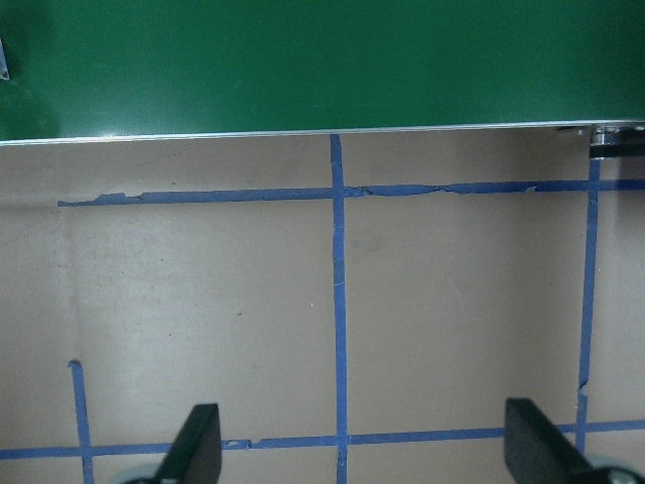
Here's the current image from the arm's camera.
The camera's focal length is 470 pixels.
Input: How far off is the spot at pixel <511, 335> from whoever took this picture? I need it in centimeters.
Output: 45.0 cm
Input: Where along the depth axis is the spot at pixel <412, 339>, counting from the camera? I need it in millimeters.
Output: 446 mm
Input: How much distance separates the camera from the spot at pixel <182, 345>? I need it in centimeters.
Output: 43.9 cm
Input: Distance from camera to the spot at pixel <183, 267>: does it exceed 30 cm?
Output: yes
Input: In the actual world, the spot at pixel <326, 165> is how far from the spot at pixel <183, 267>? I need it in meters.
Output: 0.159 m
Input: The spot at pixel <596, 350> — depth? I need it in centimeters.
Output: 45.5 cm
